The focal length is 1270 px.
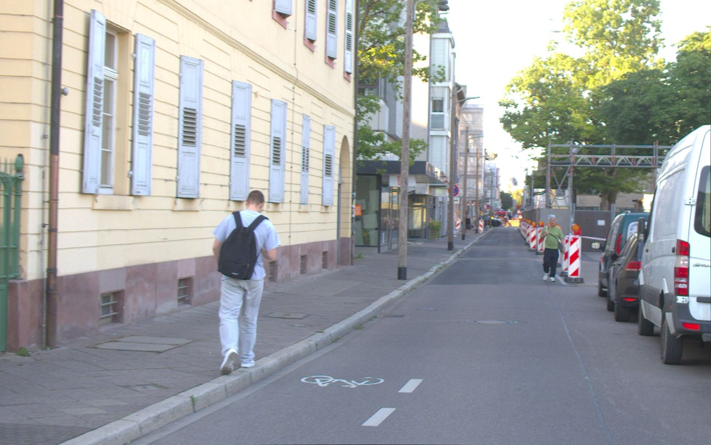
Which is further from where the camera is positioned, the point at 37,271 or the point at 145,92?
the point at 145,92

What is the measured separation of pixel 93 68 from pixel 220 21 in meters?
5.83

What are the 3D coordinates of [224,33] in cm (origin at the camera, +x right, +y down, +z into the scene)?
(-206, -293, 2036)

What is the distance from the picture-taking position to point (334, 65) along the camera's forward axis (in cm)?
3190

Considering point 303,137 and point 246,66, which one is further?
point 303,137

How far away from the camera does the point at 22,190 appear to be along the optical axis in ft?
41.4

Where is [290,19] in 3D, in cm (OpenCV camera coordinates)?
(-127, -403, 2595)

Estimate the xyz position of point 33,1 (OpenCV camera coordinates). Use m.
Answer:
(-3.19, -2.14, 12.67)

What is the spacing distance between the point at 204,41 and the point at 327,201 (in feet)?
42.2

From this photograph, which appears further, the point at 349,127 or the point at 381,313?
the point at 349,127

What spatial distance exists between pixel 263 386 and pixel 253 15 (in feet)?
39.4

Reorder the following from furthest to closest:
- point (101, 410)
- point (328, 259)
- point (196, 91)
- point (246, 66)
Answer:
point (328, 259)
point (246, 66)
point (196, 91)
point (101, 410)

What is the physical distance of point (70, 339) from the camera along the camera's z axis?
13545 mm

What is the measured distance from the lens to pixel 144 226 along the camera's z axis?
1635 centimetres

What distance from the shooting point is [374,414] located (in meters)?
9.92

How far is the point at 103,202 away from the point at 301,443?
6755 millimetres

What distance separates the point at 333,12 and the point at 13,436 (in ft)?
80.1

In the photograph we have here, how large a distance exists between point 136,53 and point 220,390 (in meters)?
6.52

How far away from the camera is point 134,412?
9051 millimetres

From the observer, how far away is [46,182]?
13.0 m

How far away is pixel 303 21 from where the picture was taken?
2729 centimetres

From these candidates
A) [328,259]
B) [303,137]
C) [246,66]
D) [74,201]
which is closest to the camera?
[74,201]

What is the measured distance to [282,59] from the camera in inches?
978
